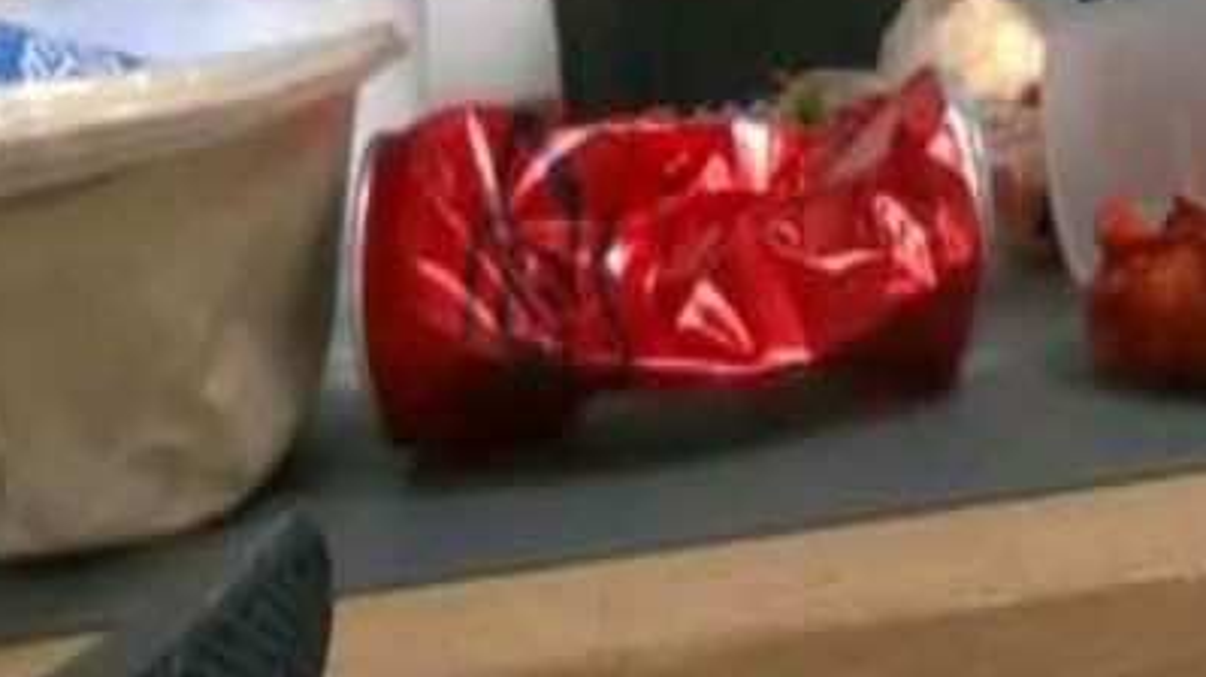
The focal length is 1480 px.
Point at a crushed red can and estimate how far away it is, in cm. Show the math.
Pixel: (557, 264)
Opposite edges: (360, 288), (984, 243)
Size in pixels = √((984 − 360)² + (288 − 243)²) = 626 px
Actual size ≈ 12.9 cm
Distance = focal length × actual size ÷ size in pixels = 1480 × 12.9 ÷ 626 = 30.5 cm
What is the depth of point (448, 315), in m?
0.300
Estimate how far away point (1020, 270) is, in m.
0.412
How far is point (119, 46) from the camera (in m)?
0.472
